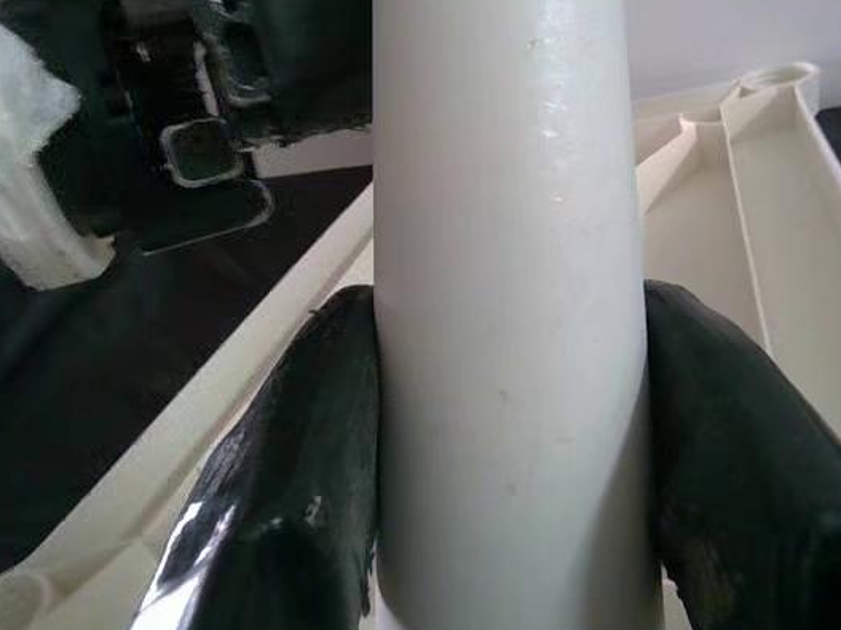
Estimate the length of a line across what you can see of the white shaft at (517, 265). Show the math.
Real span: about 3.2 cm
Edge pixels: (377, 267), (639, 265)
Apparent span = sqrt((639 - 377)^2 + (267 - 265)^2) = 262 px
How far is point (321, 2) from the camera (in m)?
0.096
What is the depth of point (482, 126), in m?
0.074
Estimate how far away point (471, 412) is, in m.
0.071
